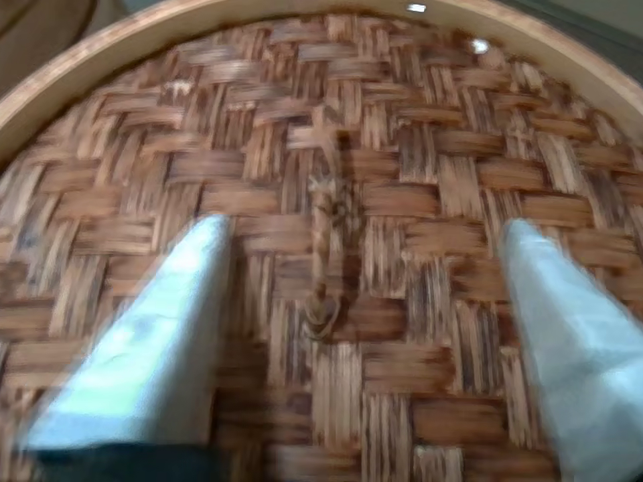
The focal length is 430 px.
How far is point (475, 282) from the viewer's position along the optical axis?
125mm

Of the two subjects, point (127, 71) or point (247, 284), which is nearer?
point (247, 284)

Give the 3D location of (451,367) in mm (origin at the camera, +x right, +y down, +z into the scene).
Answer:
(35, 34, 115)

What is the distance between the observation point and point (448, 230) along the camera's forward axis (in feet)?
0.437

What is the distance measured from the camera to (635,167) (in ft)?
0.490

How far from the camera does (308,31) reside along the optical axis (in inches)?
7.26

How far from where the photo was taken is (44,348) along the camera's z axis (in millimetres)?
127

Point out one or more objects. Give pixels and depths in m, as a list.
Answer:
- lid (421, 153): 0.148 m

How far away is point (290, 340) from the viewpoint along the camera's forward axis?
0.395ft

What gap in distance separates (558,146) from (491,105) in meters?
0.028

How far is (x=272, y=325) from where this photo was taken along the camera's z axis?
0.123 m

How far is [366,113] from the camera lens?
6.22 inches

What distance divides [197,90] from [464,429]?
0.150 metres

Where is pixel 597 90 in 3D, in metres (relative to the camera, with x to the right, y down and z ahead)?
(0.105, -0.058, 0.161)

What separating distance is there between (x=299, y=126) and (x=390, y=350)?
3.37 inches

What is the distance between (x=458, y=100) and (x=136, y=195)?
0.399 feet
